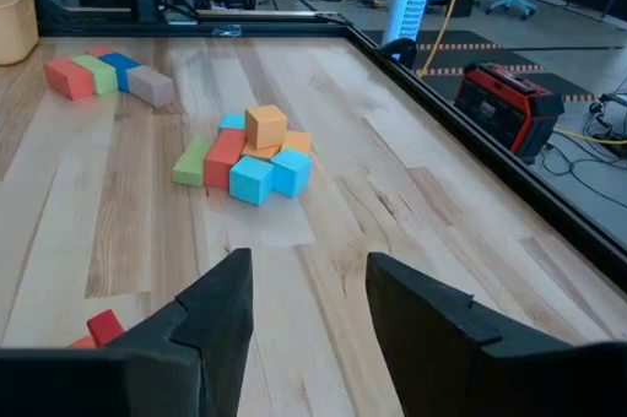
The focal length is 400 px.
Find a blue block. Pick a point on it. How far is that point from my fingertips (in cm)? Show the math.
Where the fingertips would meet: pixel (313, 267), depth ≈ 10.9 cm
Blue block: pixel (291, 163), depth ≈ 35.9 cm
Forward = object depth - fingertip depth = 35.9 - 10.9 = 25.0 cm
Right of the fingertips ≈ 0.4 cm
Down from the fingertips ≈ -5.0 cm
Distance = √(forward² + right² + down²) = √(25.0² + 0.4² + (-5.0)²) = 25.5 cm
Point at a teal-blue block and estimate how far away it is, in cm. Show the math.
Location: (250, 172)
Opposite edges: (229, 172), (271, 187)
Span in pixels = √((271 - 229)² + (187 - 172)²) = 45 px
True span ≈ 3.9 cm
Depth = focal length × true span / span in pixels = 400 × 3.9 / 45 = 34.7 cm
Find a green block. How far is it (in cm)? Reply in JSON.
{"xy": [103, 71], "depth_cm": 49.6}
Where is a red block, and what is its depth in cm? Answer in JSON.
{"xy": [223, 155], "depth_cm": 36.2}
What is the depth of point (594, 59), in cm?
344.1
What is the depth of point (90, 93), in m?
0.496
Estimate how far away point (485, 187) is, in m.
0.410
